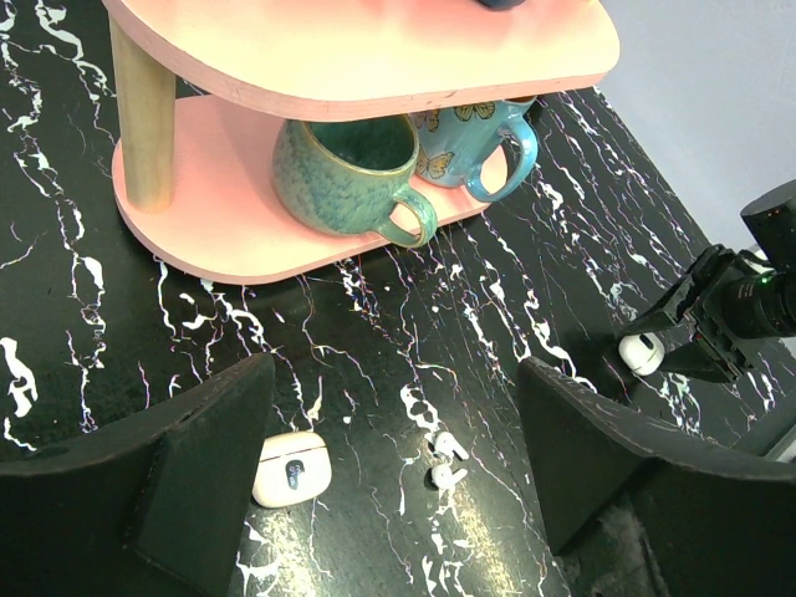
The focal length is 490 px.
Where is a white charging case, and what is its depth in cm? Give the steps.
Location: (294, 472)
Opposite edges: (284, 435), (295, 502)
Span in the image = sqrt((295 - 284)**2 + (502 - 435)**2) = 68 px
Physical span ~ 4.3 cm
Depth = focal length * physical span / span in the image = 490 * 4.3 / 68 = 31.0 cm
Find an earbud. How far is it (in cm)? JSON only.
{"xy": [443, 478], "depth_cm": 37.0}
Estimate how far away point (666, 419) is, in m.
0.51
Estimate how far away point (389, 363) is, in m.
0.40
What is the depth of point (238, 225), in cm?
37.0
